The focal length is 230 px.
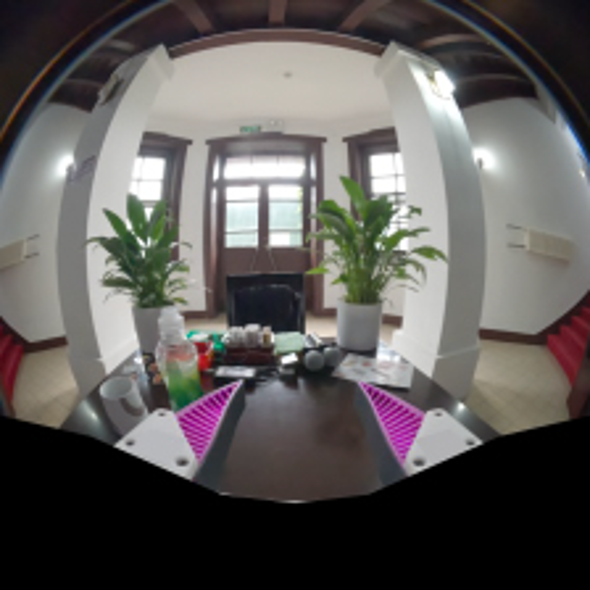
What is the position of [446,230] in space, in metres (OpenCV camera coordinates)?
(0.846, -0.357, 1.060)

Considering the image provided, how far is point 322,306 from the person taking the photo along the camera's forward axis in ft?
11.90

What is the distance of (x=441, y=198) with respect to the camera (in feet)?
3.46

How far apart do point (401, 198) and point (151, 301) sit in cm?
335.1

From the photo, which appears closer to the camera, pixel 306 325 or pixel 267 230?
pixel 306 325

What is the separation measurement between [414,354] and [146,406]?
1.53m

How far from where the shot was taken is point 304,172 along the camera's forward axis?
11.491 ft

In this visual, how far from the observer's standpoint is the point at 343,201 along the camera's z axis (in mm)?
3304

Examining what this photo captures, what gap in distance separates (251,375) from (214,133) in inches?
152.53

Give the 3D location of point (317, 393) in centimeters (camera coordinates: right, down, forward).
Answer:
(4.8, 22.8, 49.0)

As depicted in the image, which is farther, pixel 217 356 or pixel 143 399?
pixel 217 356

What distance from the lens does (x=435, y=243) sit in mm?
1162

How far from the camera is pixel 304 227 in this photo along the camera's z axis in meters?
3.66

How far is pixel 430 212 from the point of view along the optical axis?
1166mm

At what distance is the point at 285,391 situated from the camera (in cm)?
50.4

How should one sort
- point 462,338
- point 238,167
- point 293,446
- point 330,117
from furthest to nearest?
point 238,167, point 330,117, point 462,338, point 293,446

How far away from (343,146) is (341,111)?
0.63m

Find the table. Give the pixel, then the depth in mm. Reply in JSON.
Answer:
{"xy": [296, 422], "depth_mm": 390}
